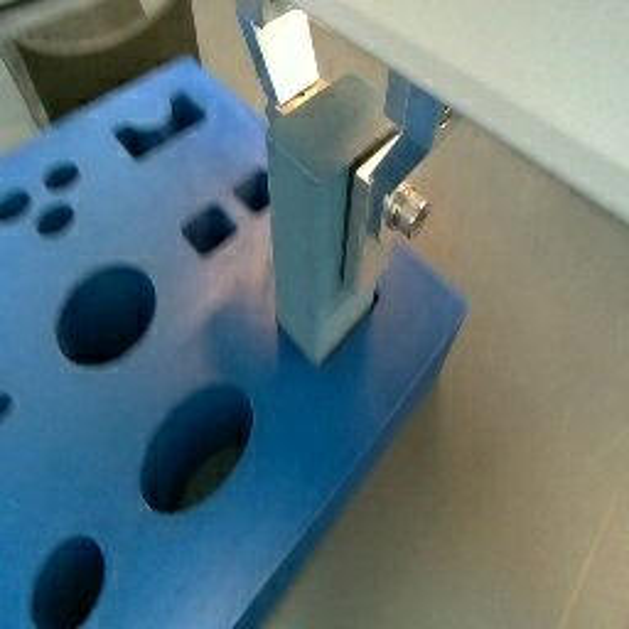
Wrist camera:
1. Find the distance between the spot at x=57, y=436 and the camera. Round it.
0.14m
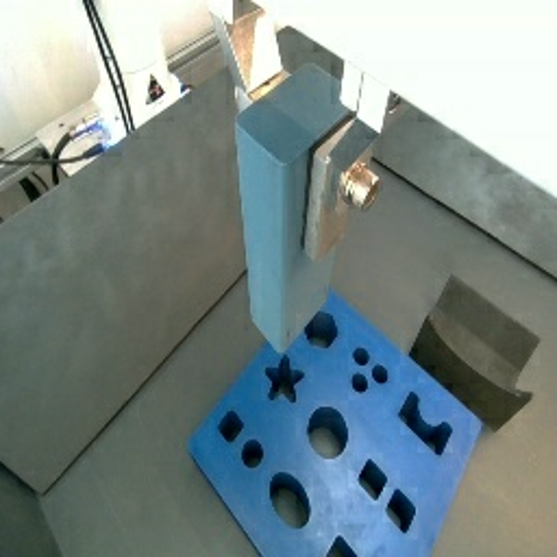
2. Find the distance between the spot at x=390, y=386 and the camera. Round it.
0.39m
